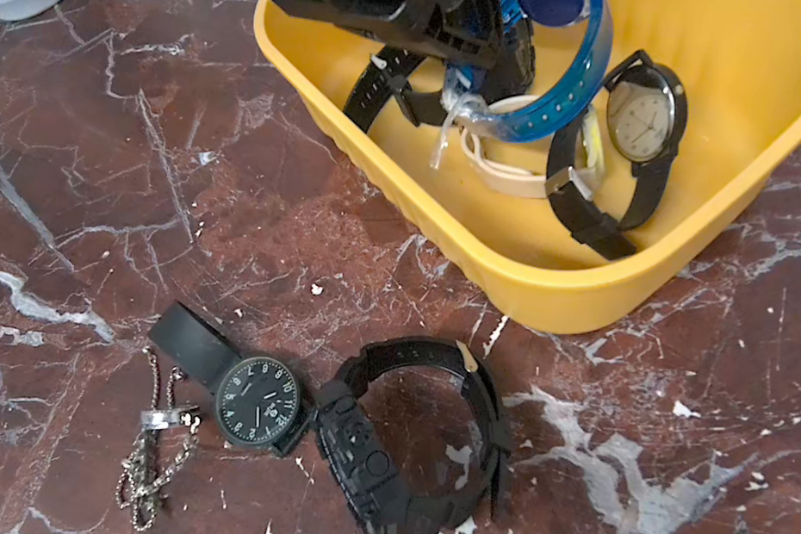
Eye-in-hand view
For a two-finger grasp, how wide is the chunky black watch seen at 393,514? 6.9 centimeters
